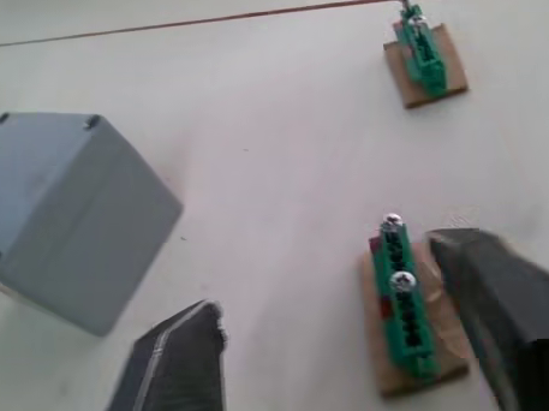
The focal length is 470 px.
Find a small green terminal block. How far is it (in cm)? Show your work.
Position in the image: (403, 310)
Edge pixels: (383, 222), (418, 378)
Size in pixels = √((418 − 383)² + (378 − 222)²) = 160 px
True size ≈ 4.6 cm
Depth = focal length × true size / size in pixels = 470 × 4.6 / 160 = 13.5 cm
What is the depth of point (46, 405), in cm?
18.1
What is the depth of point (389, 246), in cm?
13.8
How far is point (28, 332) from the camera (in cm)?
20.3
